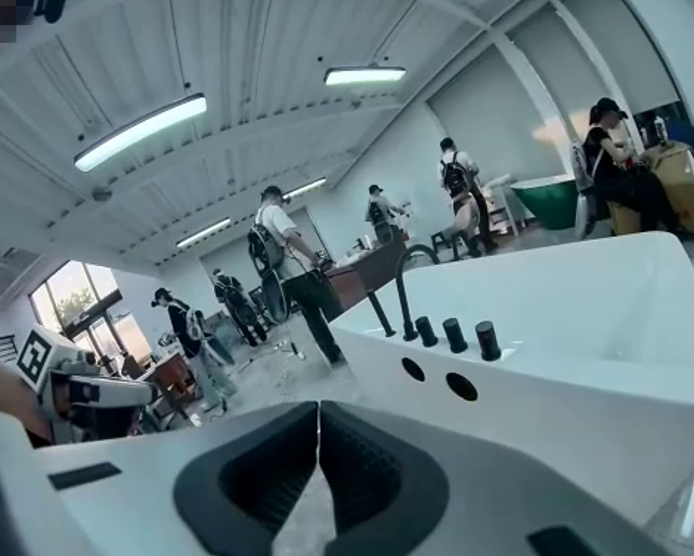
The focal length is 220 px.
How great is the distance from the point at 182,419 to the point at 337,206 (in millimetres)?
4989

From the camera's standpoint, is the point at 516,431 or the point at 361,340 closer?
the point at 516,431

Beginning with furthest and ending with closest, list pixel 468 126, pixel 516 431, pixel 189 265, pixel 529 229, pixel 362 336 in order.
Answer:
pixel 189 265 → pixel 468 126 → pixel 529 229 → pixel 362 336 → pixel 516 431

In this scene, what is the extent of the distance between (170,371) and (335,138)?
507.5cm

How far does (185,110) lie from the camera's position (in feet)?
4.431

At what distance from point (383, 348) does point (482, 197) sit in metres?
3.001

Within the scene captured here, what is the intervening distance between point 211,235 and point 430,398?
17.479 feet

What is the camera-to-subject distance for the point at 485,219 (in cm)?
290.0

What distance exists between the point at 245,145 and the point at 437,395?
369.5 centimetres

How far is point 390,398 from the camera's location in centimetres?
107.9

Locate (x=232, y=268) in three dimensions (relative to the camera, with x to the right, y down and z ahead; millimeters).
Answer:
(-2631, -254, 4764)

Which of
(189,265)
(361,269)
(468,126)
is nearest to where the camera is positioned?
(361,269)

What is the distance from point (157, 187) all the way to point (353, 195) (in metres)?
4.016

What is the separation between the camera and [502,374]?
1.371 ft

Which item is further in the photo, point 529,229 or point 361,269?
point 529,229

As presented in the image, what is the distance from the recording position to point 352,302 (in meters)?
2.441

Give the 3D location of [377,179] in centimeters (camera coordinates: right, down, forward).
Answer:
(71.3, -226.1, 498.0)

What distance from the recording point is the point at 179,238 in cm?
409.9

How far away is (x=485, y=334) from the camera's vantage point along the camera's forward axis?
0.447 meters

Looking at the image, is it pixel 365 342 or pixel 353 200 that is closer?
pixel 365 342

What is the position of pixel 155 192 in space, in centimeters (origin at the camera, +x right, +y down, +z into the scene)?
(-272.9, -130.5, 250.2)

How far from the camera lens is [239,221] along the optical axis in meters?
4.732

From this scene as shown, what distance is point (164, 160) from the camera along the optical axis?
199.1 cm
